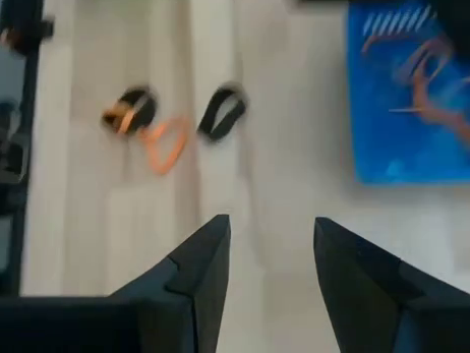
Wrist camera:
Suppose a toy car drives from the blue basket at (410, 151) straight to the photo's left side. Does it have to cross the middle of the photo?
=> yes
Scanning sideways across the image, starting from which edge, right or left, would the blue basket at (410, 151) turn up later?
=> left
